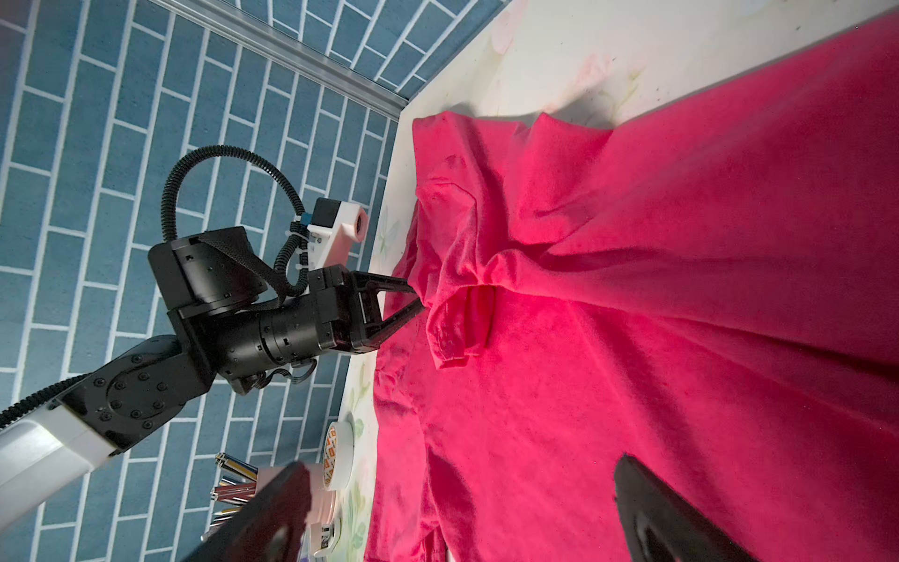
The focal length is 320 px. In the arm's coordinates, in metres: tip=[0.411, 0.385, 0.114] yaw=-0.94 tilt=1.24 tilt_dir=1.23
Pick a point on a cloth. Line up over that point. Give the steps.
Cloth: pixel (653, 274)
Where the gripper would land: (630, 462)
Offset right in the picture ≈ 0.034 m
Offset up in the picture ≈ 0.069 m
Picture right, in the arm's axes = (cos(yaw), sin(yaw)) = (cos(-0.94), sin(-0.94)) = (0.590, -0.808)
Picture up, in the arm's axes = (-sin(yaw), cos(yaw)) = (0.808, 0.590)
Move = offset right × picture right + offset up × picture up = 0.034 × (0.590, -0.808) + 0.069 × (0.808, 0.590) = (0.076, 0.013) m
Target = tip + move = (0.411, 0.385) + (0.076, 0.013) = (0.487, 0.398) m
Length of the move = √(0.076² + 0.013²) = 0.077 m
Lined up before the move (within 0.02 m)? 0.077 ≥ 0.02, so no
